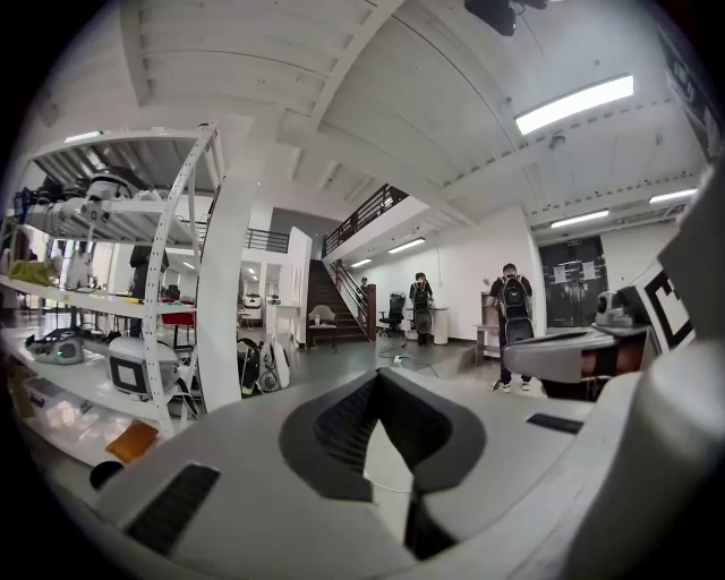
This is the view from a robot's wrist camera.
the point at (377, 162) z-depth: 1.62 m
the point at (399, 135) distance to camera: 1.37 m
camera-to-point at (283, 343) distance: 2.78 m
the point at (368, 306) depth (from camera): 3.46 m
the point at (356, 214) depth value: 4.72 m
